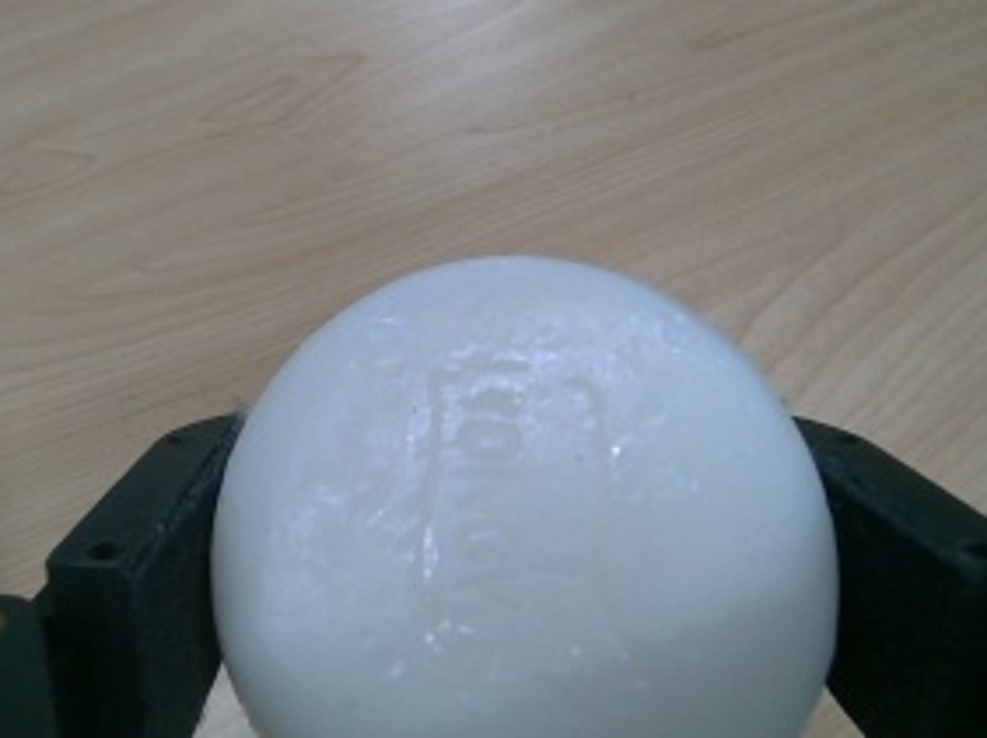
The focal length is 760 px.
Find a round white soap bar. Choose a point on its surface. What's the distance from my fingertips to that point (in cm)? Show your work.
Where the fingertips would meet: at (485, 470), depth ≈ 11.4 cm
Round white soap bar: at (526, 564), depth ≈ 6.7 cm
Ahead = object depth - fingertip depth = 6.7 - 11.4 = -4.7 cm
Right of the fingertips ≈ 0.0 cm
Down from the fingertips ≈ 0.5 cm
Distance = sqrt(ahead^2 + right^2 + down^2) = sqrt((-4.7)^2 + 0.0^2 + 0.5^2) = 4.7 cm
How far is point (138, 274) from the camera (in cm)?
22.9
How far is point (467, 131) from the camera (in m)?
0.26
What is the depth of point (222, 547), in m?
0.08
